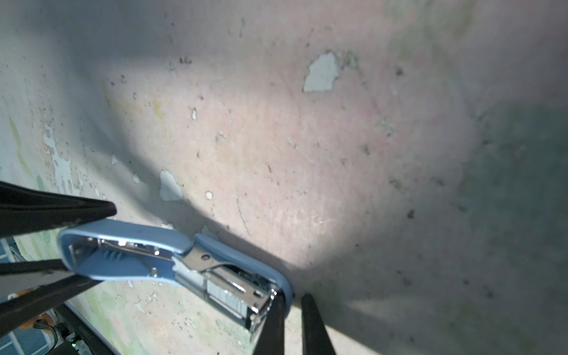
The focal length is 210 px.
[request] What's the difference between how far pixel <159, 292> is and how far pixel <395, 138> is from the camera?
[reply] 106 mm
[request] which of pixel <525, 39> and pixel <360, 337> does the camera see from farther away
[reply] pixel <360, 337>
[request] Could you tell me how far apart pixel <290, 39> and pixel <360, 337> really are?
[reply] 107 mm
